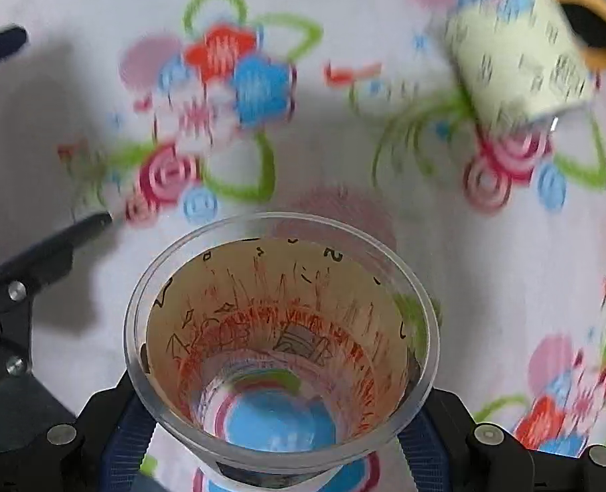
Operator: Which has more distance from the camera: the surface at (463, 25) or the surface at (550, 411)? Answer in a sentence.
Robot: Out of the surface at (550, 411) and the surface at (463, 25), the one further from the camera is the surface at (550, 411).
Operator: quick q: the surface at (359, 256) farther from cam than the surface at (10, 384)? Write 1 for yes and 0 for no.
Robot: 0
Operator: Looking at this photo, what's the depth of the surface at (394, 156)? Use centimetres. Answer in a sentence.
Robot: The camera's distance to the surface at (394, 156) comes out to 19.9 cm.
